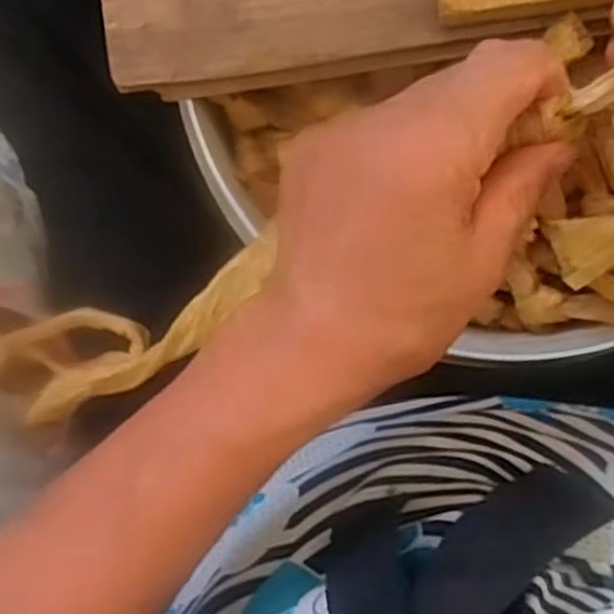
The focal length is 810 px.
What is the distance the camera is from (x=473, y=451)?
1.036 feet

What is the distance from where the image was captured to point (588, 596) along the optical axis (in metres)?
0.26

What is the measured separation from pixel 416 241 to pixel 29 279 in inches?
9.40

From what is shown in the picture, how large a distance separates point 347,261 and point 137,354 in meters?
0.18

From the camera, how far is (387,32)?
33.8 centimetres

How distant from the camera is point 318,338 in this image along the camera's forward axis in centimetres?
25.2

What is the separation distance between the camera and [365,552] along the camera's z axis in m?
0.27

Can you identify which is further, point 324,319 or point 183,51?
point 183,51

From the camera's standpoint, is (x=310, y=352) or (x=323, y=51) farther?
(x=323, y=51)

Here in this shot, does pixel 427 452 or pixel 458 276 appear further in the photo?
pixel 427 452

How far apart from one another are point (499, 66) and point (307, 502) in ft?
0.60

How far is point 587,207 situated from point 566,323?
0.06 metres

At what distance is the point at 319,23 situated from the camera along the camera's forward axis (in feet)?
1.11

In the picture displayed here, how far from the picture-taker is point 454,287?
24.6 centimetres

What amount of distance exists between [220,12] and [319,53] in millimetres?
46

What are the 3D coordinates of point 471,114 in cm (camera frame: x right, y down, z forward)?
(4.8, -5.7, 23.8)

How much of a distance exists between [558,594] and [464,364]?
134 millimetres

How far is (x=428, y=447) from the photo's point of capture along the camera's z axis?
1.060 feet

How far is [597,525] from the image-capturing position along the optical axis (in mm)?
276

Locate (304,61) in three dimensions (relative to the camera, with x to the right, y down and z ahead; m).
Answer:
(-0.001, -0.105, 0.344)

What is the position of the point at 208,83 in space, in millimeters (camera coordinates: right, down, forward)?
(-43, -98, 351)
